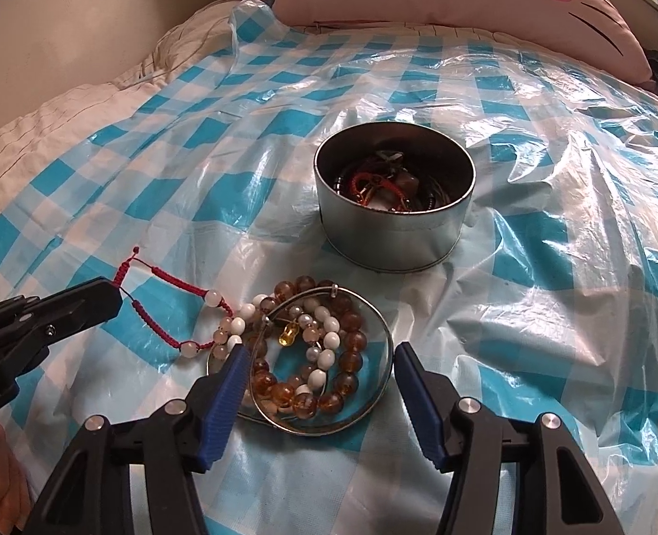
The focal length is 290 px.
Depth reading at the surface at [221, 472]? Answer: 4.0 inches
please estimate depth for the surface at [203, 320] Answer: 6.3 inches
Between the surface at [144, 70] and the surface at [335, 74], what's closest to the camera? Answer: The surface at [335, 74]
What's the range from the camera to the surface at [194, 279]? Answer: 7.0 inches
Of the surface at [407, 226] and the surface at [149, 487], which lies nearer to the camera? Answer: The surface at [149, 487]
